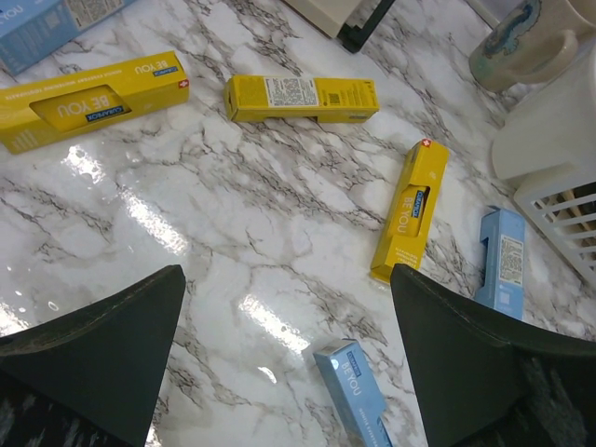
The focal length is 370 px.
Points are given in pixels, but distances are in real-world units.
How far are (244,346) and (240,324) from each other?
2.0cm

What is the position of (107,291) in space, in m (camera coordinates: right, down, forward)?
(-0.162, 0.055, 0.305)

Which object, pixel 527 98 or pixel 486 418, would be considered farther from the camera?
pixel 527 98

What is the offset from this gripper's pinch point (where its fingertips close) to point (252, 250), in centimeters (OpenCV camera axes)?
(-4.0, 0.4, 20.5)

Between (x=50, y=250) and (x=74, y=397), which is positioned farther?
(x=50, y=250)

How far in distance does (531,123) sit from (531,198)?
3.60 inches

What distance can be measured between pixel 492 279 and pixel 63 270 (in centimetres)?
42.4

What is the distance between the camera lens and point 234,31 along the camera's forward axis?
0.41 meters

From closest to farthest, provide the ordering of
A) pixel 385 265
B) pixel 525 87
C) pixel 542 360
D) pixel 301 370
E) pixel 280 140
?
pixel 542 360 → pixel 301 370 → pixel 385 265 → pixel 280 140 → pixel 525 87

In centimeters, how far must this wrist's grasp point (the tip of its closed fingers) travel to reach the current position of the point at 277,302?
20.7

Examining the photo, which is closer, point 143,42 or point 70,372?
point 70,372

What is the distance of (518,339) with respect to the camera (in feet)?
0.23

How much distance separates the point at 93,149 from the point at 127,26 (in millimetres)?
140

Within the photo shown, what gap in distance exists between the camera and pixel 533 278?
0.46 metres

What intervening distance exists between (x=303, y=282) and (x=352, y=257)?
62 mm

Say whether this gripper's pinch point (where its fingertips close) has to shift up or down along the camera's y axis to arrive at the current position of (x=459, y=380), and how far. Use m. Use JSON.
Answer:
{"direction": "down", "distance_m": 0.017}

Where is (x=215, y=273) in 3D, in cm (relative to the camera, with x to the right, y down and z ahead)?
(-7.8, 4.4, 33.7)

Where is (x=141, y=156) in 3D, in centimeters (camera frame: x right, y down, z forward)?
(-14.9, -6.4, 34.1)

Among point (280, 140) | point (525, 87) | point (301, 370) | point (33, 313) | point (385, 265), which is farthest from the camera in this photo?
point (525, 87)

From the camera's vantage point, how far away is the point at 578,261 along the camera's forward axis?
1.534ft

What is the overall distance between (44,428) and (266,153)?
335 mm

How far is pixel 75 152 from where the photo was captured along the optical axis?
0.32m

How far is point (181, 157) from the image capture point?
0.35 metres

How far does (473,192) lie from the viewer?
1.524ft

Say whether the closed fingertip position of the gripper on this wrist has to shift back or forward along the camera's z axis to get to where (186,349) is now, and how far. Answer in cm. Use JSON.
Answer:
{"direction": "forward", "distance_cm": 16.4}

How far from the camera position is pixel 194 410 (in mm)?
304

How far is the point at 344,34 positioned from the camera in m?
0.44
